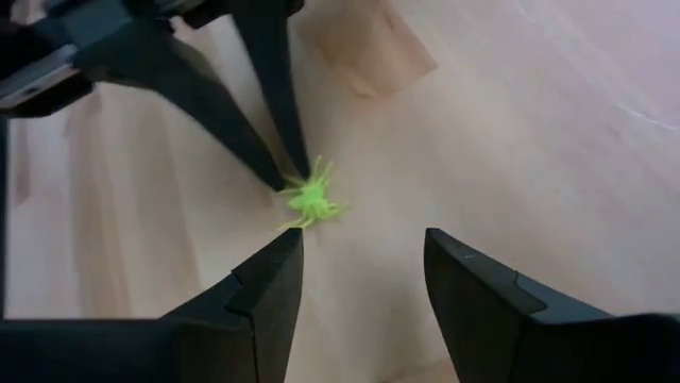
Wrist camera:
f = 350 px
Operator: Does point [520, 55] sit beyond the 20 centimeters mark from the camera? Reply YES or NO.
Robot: NO.
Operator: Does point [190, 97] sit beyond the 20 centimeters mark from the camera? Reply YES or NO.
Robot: NO.
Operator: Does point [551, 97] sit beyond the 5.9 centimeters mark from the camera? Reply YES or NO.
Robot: YES.
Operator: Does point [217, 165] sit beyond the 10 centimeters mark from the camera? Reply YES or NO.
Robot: YES.
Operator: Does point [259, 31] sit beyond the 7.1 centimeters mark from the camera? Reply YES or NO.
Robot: YES.
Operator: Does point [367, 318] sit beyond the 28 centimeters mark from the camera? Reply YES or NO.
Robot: NO.
